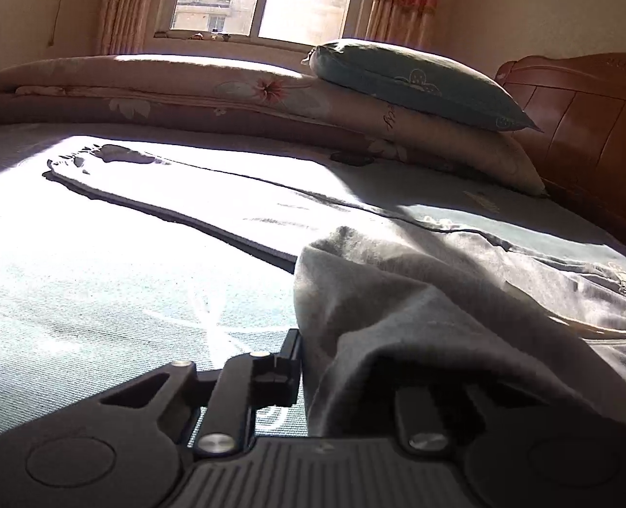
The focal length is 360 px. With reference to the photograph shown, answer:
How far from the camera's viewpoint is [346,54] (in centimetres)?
81.7

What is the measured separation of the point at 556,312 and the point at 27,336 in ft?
1.449

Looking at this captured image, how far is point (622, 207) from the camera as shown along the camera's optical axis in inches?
29.59

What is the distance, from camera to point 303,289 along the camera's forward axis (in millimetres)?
181

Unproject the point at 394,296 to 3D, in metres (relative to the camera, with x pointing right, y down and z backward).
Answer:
(0.036, 0.019, -0.155)

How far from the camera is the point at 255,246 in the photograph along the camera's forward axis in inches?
12.54

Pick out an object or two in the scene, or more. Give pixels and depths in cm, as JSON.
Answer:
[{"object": "teal bed sheet", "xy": [60, 288], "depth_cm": 20.6}, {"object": "folded floral quilt", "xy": [182, 90], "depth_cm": 83.0}, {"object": "wooden headboard", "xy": [618, 133], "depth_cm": 78.5}, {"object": "teal pillow", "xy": [413, 80], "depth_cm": 85.6}]

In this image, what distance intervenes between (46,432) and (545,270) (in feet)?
1.580

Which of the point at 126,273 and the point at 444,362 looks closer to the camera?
the point at 444,362

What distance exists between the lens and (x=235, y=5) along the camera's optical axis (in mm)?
2045

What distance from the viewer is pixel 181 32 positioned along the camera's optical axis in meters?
1.994

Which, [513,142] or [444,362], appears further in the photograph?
[513,142]

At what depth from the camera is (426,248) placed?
397 mm

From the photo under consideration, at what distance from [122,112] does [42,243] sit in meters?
0.717

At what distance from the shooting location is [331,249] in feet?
0.686

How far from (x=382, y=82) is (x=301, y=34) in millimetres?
1786

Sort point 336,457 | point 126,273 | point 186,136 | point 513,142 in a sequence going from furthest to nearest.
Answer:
1. point 513,142
2. point 186,136
3. point 126,273
4. point 336,457

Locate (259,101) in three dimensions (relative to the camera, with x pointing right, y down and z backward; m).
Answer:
(-0.138, -0.386, -0.850)
